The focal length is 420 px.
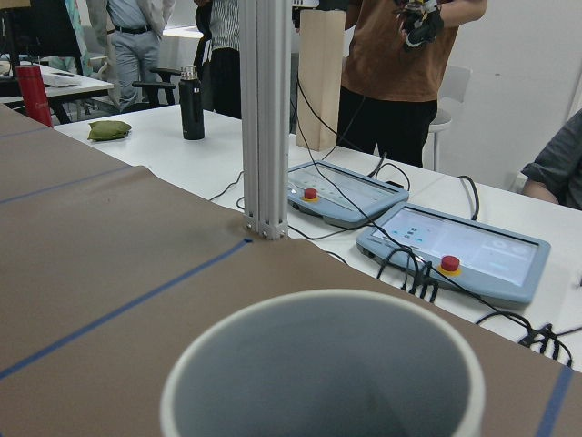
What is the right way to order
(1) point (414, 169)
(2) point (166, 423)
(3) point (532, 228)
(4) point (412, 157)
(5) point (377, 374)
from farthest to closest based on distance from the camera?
(4) point (412, 157)
(1) point (414, 169)
(3) point (532, 228)
(5) point (377, 374)
(2) point (166, 423)

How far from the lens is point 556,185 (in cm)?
117.2

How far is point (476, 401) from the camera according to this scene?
0.108 m

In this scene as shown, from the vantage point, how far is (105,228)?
642 mm

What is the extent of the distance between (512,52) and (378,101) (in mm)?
969

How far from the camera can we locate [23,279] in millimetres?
520

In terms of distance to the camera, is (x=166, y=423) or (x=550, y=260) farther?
(x=550, y=260)

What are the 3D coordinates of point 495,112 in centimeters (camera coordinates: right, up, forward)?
(104.7, 54.0, 216.7)

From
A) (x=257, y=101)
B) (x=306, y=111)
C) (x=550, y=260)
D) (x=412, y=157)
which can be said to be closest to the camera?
(x=257, y=101)

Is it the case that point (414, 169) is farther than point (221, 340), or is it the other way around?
point (414, 169)

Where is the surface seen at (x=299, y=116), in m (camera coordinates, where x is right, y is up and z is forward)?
(0.023, 0.314, 1.319)

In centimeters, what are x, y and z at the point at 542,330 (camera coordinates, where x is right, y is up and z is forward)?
(29.8, -13.6, 50.0)

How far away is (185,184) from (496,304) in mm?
745

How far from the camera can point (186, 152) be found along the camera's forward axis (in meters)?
1.271

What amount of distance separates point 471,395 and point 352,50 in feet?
5.289

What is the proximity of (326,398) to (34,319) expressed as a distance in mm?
422

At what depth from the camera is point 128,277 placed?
53.2cm

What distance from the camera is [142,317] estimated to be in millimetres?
467

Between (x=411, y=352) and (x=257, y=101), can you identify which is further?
(x=257, y=101)

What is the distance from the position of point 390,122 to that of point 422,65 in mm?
220

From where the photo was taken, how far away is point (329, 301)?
15.4 cm

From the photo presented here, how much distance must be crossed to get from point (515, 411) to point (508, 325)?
25.2cm

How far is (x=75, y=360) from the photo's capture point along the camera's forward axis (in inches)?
16.08
